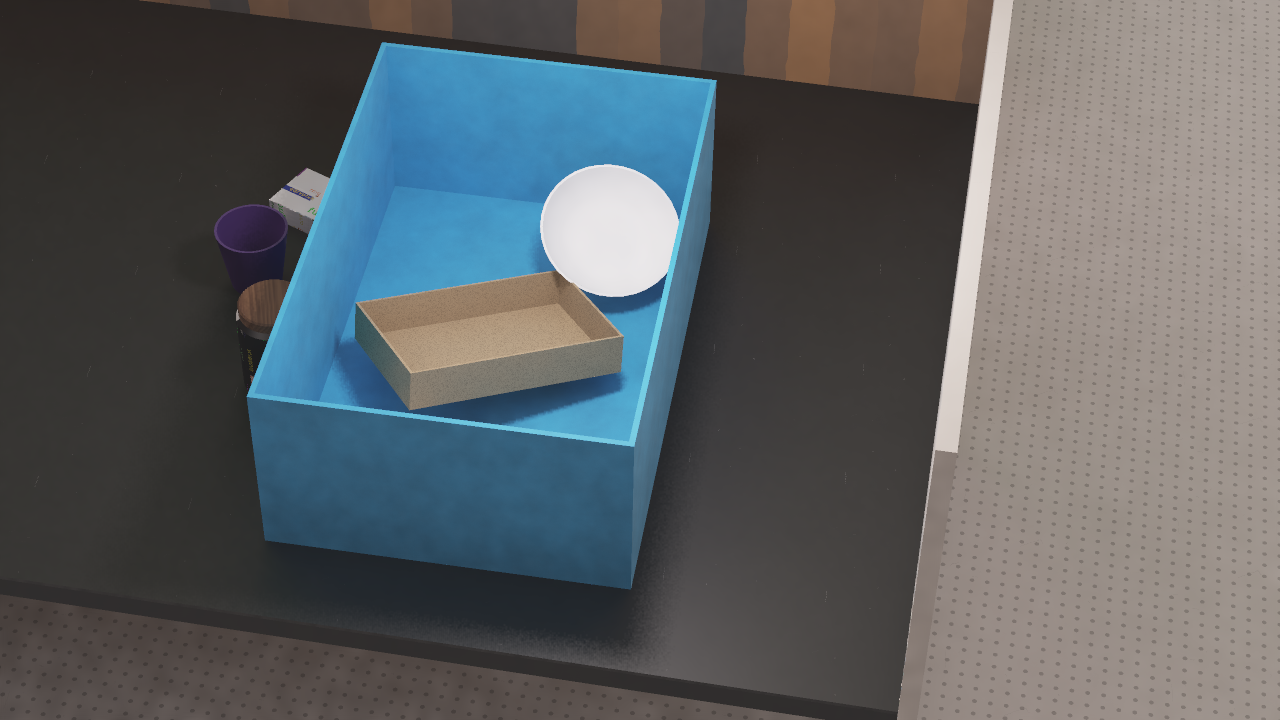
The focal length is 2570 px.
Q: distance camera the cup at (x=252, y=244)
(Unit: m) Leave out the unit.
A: 3.06
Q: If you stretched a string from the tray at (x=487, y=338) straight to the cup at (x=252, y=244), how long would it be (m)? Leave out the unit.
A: 0.33
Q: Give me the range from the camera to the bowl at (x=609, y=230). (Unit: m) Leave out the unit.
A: 3.05
